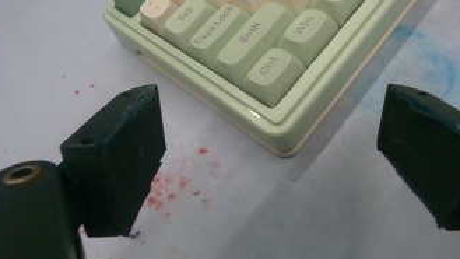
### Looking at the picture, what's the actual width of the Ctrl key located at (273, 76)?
About 0.022 m

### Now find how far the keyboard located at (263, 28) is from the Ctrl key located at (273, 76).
About 0.026 m

